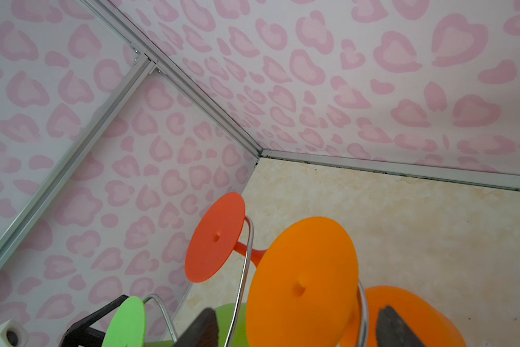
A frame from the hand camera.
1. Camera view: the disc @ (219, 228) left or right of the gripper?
left
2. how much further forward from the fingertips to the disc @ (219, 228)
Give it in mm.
approx. 115 mm
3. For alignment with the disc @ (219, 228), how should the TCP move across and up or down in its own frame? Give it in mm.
left by 62 mm, down by 47 mm
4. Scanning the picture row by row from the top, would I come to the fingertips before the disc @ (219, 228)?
no
